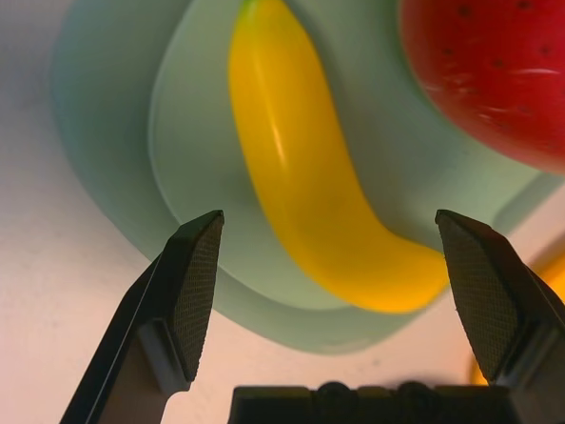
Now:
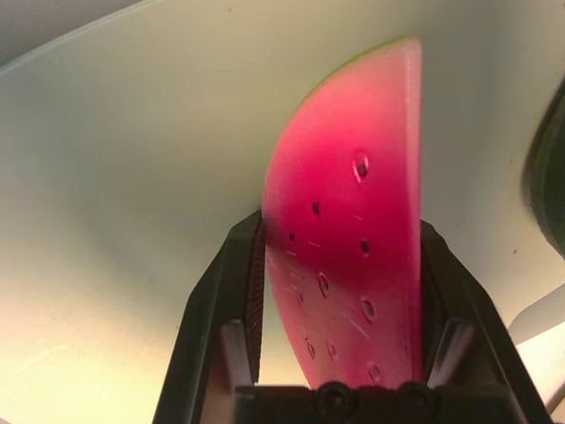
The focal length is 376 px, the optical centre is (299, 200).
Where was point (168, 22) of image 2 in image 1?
out of view
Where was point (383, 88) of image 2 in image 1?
out of view
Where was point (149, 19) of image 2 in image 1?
out of view
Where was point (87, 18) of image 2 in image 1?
out of view
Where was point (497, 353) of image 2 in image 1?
on the gripper
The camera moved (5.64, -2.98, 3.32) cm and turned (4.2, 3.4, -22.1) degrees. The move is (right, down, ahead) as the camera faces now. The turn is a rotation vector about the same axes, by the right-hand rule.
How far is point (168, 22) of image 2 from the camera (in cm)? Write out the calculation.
Same point in image 1: out of view, so can't triangulate
Estimated depth ≈ 8.9 cm
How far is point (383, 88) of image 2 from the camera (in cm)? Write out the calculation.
Same point in image 1: out of view, so can't triangulate
Estimated depth ≈ 7.7 cm
